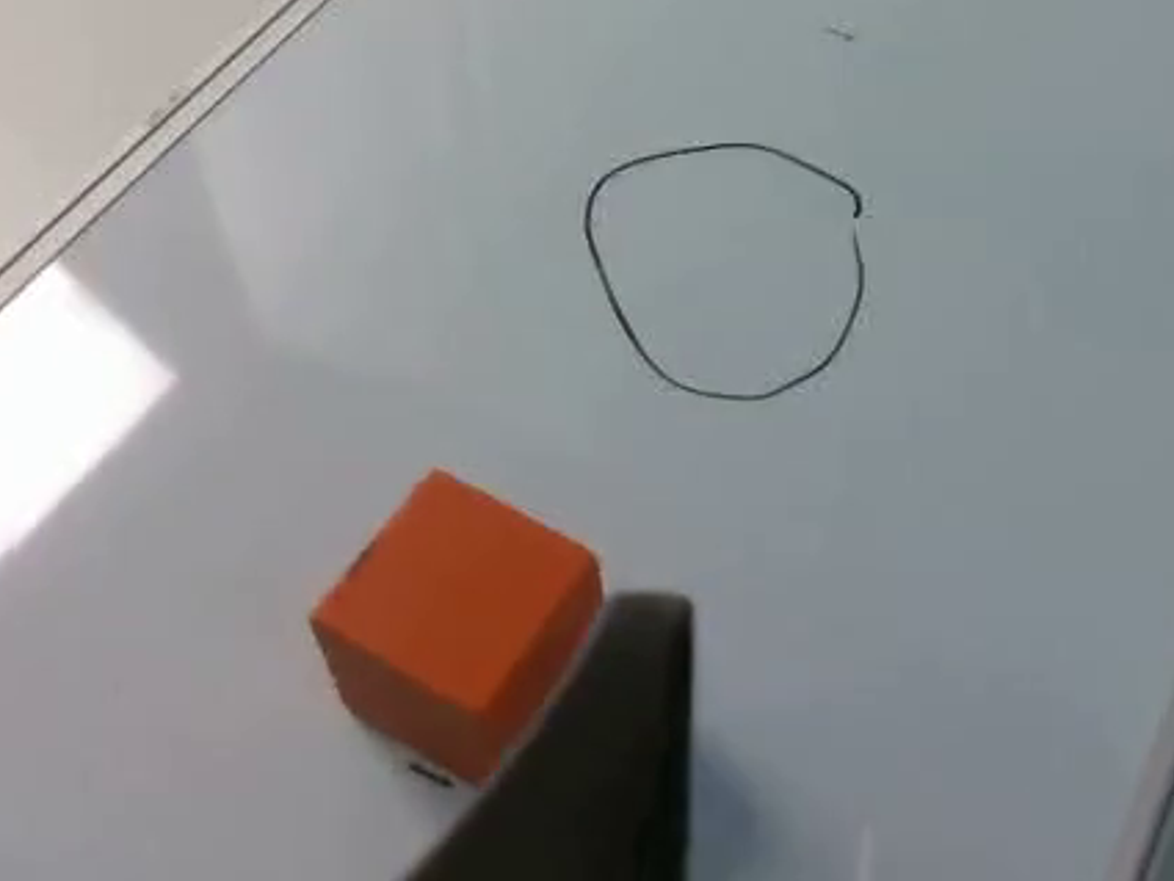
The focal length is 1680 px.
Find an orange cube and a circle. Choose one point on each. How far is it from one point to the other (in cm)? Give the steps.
Orange cube: pixel (454, 608), depth ≈ 39.3 cm
Circle: pixel (722, 269), depth ≈ 52.9 cm
Offset across the image ≈ 9.9 cm
Depth offset = 52.9 - 39.3 = 13.6 cm
Total distance = sqrt(offset across the image^2 + depth offset^2) = sqrt(9.9^2 + 13.6^2) = 16.8 cm
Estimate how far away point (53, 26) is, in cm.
61.9
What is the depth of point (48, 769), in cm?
42.8
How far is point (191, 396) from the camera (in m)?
0.50
